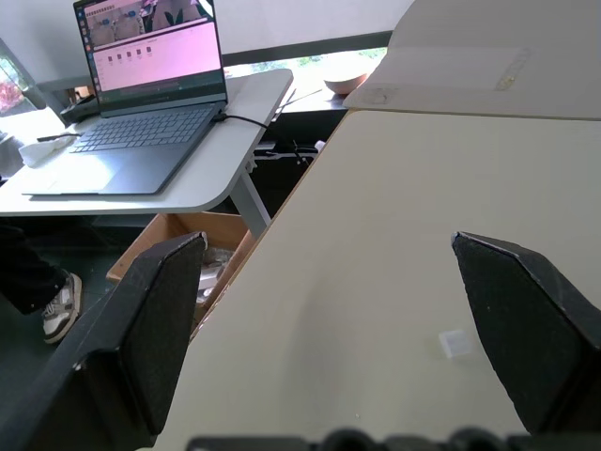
Q: distance from camera to the surface at (374, 349)?
A: 6.2 in
Q: What's the depth to the surface at (559, 289)?
A: 2.7 in
Q: How much distance separates the camera from the surface at (542, 329)?
A: 2.7 in
Q: From where this photo was taken, how far away is the surface at (480, 277)?
A: 3.6 in
